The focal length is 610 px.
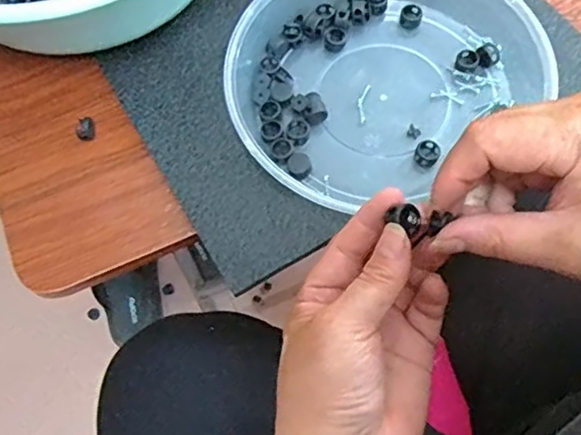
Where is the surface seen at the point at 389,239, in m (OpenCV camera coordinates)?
(0.047, 0.010, 0.287)

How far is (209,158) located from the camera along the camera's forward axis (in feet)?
1.52

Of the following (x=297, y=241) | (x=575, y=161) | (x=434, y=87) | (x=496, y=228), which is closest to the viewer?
(x=575, y=161)

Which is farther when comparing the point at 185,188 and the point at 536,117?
the point at 185,188

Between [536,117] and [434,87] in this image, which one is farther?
[434,87]

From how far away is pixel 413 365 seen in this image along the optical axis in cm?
30.3

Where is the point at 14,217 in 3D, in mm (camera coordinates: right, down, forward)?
(-214, 0, 474)

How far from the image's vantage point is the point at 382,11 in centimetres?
50.6

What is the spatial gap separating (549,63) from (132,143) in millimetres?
319

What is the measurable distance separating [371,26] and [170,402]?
1.131 ft

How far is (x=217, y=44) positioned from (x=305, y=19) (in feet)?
0.25

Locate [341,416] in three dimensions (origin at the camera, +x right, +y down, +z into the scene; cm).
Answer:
(2.2, 8.4, 25.9)

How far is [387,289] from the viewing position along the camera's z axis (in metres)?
0.28

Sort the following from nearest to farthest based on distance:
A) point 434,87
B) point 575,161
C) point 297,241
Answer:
1. point 575,161
2. point 297,241
3. point 434,87

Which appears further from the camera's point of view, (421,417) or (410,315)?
(410,315)

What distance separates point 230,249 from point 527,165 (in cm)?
23.2

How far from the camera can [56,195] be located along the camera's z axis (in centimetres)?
47.9

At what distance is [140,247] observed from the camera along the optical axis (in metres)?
0.45

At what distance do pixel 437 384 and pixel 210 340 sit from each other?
196mm

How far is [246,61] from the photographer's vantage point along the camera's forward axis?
484 millimetres

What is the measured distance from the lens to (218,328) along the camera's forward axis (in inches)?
21.14

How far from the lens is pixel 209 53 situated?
0.51m

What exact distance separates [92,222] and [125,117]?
0.322 ft
